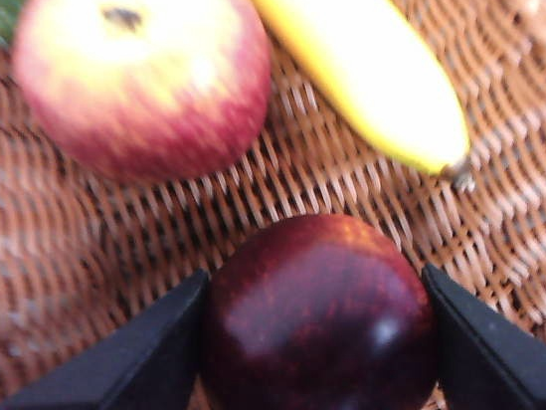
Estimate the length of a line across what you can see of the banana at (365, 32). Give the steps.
True size ≈ 3.7 cm
Endpoints: (310, 78), (396, 8)
Size in the image = sqrt((396 - 310)^2 + (78 - 8)^2) = 111 px
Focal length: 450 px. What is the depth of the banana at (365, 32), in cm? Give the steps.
Depth = focal length * true size / size in the image = 450 * 3.7 / 111 = 15.0 cm
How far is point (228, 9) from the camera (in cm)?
12.2
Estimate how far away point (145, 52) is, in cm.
11.2
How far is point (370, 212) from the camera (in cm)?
17.3
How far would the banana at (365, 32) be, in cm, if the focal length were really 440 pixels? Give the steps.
Depth = focal length * true size / size in the image = 440 * 3.7 / 111 = 14.7 cm
